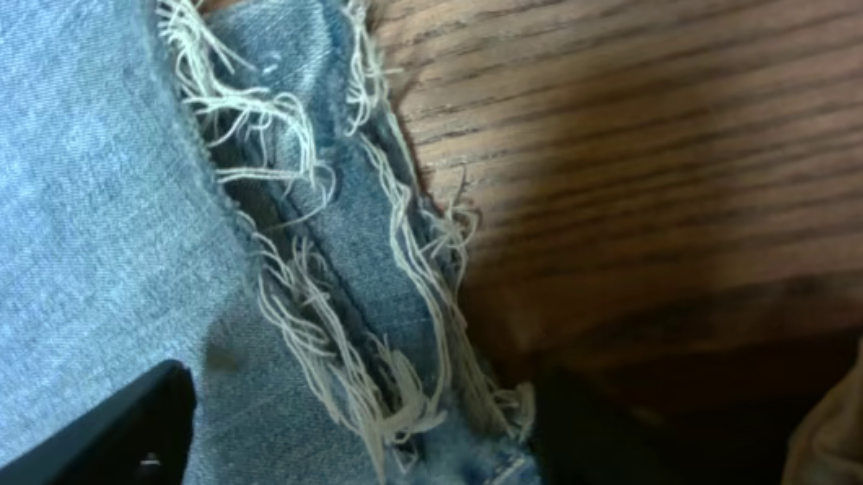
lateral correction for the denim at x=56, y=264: left
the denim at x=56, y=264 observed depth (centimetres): 12
